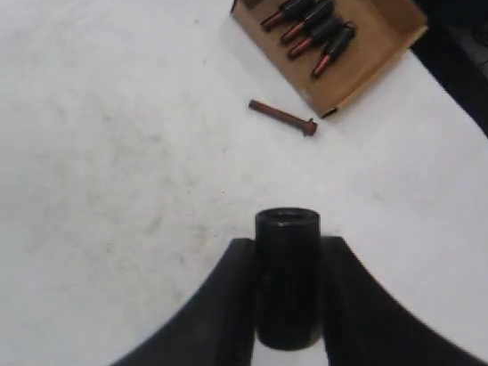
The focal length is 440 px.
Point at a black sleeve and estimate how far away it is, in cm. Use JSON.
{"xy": [288, 283], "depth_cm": 10.8}
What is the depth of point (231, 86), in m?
0.453
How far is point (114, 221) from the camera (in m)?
0.396
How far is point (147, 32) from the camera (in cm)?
43.8
